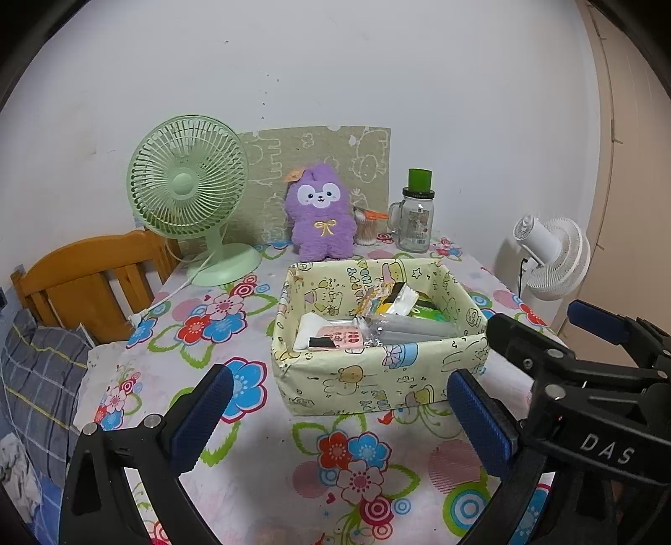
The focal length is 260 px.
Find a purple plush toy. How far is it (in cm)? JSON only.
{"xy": [321, 214], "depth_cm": 49.8}
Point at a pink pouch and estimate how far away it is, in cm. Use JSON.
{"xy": [340, 336], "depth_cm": 21.1}
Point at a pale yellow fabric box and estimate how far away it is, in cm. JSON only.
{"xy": [378, 377], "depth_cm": 19.8}
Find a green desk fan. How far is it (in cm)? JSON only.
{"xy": [189, 197], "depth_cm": 32.8}
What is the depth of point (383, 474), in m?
0.185
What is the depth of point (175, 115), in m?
0.402
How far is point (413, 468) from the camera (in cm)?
18.8
